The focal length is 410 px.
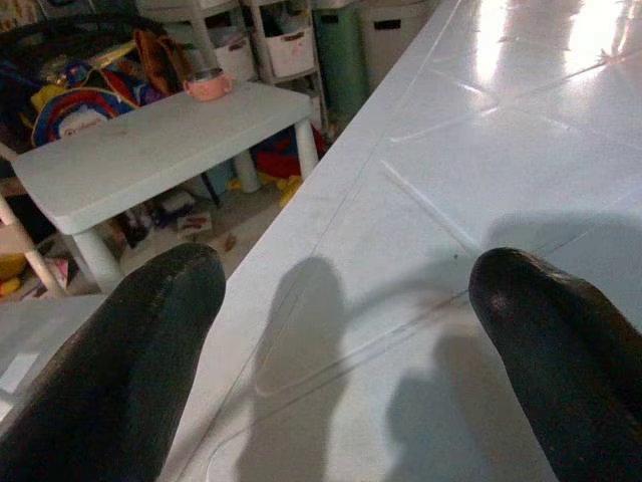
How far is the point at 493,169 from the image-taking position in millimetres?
206

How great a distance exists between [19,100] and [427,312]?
1.35 meters

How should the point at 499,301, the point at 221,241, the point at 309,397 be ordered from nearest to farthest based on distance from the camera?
the point at 499,301 < the point at 309,397 < the point at 221,241

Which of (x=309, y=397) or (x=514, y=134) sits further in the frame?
(x=514, y=134)

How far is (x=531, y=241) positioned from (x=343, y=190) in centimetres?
9.1

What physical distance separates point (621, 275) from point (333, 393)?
0.10 m

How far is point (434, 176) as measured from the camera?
20.8 centimetres

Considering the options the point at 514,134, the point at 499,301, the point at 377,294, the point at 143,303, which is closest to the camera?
the point at 143,303

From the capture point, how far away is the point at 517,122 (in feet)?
0.81

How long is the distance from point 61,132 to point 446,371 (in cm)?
129.4

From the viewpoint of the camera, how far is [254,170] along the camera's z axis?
1423 millimetres

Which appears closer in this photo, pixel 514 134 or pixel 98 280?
pixel 514 134

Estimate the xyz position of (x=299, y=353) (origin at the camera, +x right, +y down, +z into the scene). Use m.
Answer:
(-0.008, 0.037, 0.131)

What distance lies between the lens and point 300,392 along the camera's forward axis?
0.396ft

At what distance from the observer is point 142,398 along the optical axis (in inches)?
2.55

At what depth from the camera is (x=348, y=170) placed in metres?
0.23

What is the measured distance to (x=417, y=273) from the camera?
0.15 m

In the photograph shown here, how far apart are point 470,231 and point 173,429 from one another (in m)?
0.13

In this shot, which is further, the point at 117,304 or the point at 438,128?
the point at 438,128

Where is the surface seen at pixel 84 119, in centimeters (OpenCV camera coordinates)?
(-66.9, -33.7, 113.7)

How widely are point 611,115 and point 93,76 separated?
1.31m

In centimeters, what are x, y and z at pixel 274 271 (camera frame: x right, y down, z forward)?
(-1.9, 1.3, 16.4)

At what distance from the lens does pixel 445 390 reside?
110 mm
